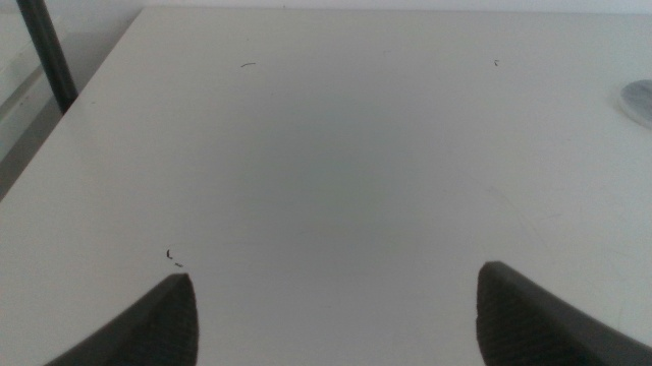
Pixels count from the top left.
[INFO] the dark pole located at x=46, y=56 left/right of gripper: left
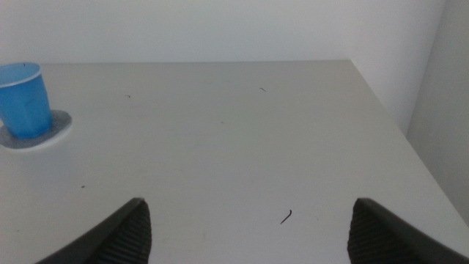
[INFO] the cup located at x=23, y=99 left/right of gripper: left
